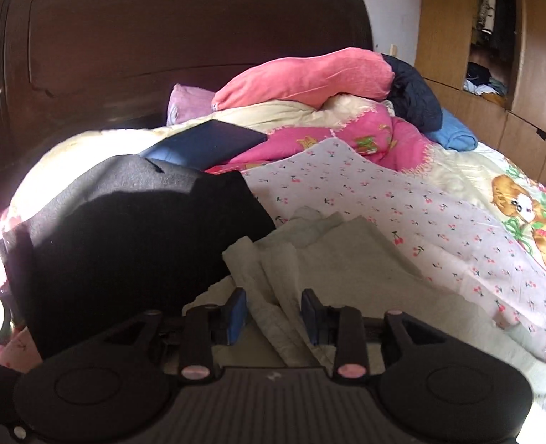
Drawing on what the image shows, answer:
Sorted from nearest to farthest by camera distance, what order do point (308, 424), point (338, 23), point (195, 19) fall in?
point (308, 424)
point (195, 19)
point (338, 23)

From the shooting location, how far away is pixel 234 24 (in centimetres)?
59.8

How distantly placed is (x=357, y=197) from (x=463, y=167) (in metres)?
0.432

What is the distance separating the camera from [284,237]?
0.204 meters

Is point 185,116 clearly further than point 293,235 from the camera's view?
Yes

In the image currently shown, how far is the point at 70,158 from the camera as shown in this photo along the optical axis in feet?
1.184

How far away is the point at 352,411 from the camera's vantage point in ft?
0.138

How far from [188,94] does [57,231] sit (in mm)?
513

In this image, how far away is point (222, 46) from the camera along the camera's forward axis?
0.609 metres

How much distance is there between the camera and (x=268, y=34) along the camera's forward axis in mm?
680

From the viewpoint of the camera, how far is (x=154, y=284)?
0.183 meters

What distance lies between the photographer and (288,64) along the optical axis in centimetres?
49.9

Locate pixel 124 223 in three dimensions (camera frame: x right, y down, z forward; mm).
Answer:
(-131, 0, 209)

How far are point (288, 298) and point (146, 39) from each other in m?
0.663

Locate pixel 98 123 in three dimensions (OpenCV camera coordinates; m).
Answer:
(-0.406, -0.235, 0.493)

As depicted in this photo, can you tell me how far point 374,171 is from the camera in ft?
1.452

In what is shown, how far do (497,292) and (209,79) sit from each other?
75.4cm

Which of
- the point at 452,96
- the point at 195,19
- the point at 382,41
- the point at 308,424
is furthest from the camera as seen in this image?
the point at 452,96

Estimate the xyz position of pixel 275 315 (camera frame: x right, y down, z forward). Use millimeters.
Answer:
(2, 55, 150)

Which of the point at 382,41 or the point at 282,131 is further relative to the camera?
the point at 382,41

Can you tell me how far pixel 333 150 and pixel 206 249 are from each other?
0.349 meters

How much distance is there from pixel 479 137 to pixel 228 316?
7.207 ft

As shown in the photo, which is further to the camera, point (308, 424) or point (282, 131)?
point (282, 131)
